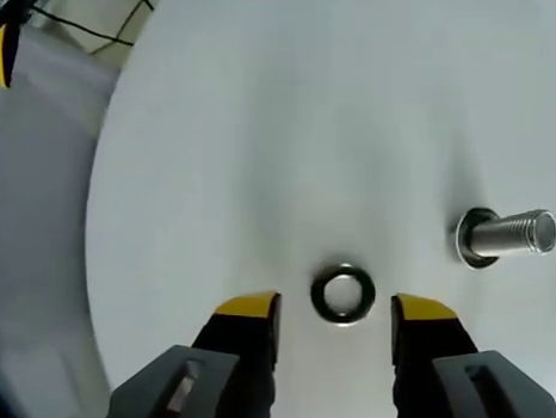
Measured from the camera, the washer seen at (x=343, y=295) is 5 inches away.
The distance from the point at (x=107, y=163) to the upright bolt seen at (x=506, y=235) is 11 inches.
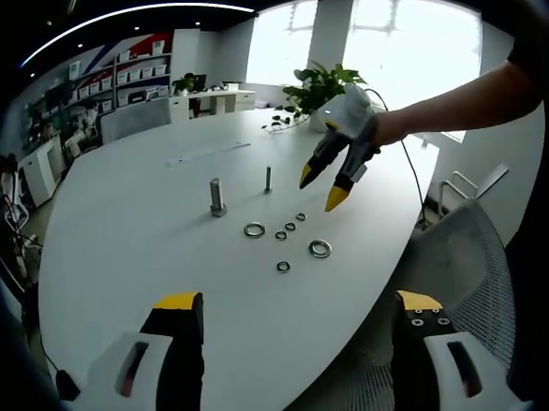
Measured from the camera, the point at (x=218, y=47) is 126 inches away.
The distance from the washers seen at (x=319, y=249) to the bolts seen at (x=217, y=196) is 8 inches.
